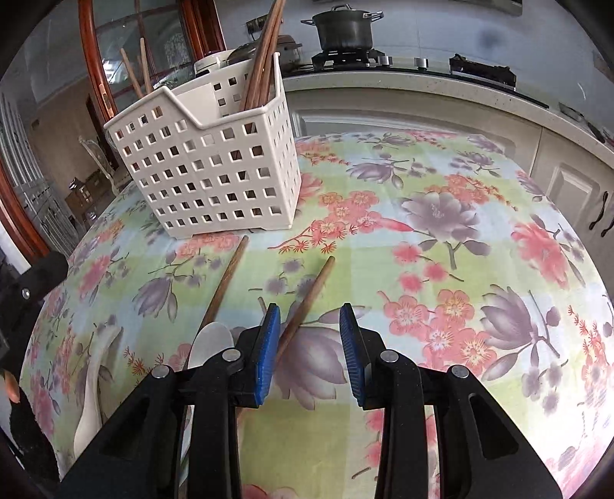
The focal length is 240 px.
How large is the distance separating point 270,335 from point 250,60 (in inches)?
8.63

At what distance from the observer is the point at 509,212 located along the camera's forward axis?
7.05 inches

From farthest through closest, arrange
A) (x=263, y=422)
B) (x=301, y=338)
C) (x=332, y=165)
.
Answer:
(x=332, y=165) → (x=301, y=338) → (x=263, y=422)

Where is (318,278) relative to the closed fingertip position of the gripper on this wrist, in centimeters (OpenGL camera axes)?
(0.6, 1.9, -3.3)

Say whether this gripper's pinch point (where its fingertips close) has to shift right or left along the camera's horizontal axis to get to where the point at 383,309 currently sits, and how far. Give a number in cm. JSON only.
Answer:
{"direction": "right", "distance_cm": 4.6}

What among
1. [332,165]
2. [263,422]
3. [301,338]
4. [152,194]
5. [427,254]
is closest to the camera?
[263,422]

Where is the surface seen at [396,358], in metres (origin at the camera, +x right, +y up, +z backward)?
(0.031, -0.038, -0.075)

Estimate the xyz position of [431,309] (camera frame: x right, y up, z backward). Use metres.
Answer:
(0.078, -0.036, -0.135)

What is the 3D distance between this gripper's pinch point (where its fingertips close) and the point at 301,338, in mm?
18

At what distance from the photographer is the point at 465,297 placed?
0.134 metres

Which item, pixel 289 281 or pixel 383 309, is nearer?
pixel 383 309

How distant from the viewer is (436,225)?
0.184 meters

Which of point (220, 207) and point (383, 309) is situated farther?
point (220, 207)

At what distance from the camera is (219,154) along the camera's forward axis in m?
0.154

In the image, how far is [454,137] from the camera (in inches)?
12.50

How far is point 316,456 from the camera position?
3.46 inches

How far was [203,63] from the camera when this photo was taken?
0.809 meters

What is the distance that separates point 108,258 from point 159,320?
0.179 m

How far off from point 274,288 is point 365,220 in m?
0.099

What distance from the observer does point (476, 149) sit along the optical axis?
0.928 ft

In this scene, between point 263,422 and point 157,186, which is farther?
point 157,186

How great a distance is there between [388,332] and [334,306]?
39mm

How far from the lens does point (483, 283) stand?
0.137 metres

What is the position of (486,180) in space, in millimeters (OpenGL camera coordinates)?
(218, 90, -221)

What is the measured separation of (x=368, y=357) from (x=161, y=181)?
0.205m

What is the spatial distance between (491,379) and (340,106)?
638mm

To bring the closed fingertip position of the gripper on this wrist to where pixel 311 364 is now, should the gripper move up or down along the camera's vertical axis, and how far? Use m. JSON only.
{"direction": "down", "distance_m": 0.027}
